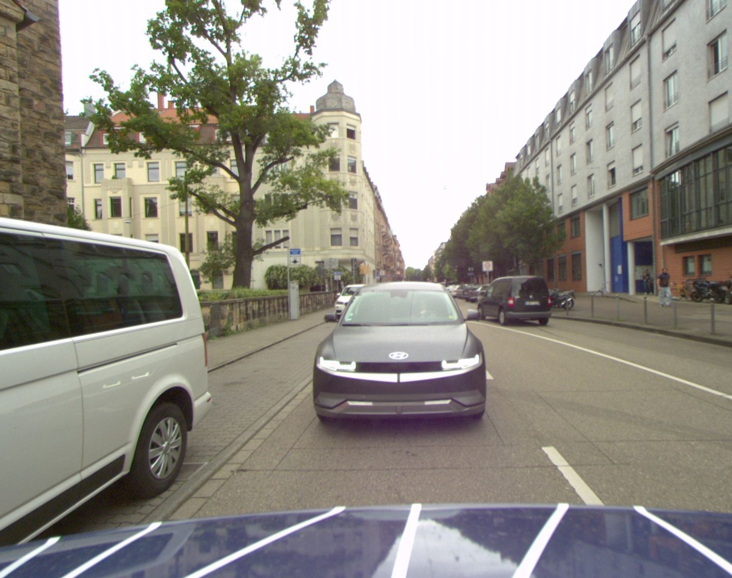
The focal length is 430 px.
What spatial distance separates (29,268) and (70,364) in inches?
22.5

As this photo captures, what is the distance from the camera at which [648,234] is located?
24312 mm

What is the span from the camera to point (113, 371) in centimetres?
304

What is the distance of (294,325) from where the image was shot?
58.9 feet

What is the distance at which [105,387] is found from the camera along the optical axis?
2943 mm

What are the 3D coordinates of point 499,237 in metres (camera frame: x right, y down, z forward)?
(13.86, -5.28, 42.75)

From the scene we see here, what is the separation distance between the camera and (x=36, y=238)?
12.3m

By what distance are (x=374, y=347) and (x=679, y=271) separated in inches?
932

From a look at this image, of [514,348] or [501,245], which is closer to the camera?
[514,348]

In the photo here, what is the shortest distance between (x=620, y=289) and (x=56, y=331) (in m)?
33.4

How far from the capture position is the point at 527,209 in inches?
1346

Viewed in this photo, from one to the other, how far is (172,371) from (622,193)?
102 ft

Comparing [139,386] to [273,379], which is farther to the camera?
[273,379]

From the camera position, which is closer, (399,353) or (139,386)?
(139,386)

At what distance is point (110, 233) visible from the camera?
1794 inches

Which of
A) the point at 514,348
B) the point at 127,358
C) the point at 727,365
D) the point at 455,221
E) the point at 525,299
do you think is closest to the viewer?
the point at 127,358

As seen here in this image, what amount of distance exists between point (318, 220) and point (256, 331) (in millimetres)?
29091

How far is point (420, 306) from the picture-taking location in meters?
6.20

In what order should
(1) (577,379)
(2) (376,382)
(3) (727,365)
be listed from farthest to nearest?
(3) (727,365) > (1) (577,379) > (2) (376,382)

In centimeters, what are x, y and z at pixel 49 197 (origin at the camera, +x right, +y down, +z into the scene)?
(-814, -239, 1254)

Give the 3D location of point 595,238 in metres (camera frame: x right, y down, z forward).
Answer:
(19.23, -4.13, 33.83)

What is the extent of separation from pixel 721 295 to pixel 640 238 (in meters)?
8.66

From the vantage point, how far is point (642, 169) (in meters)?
25.1
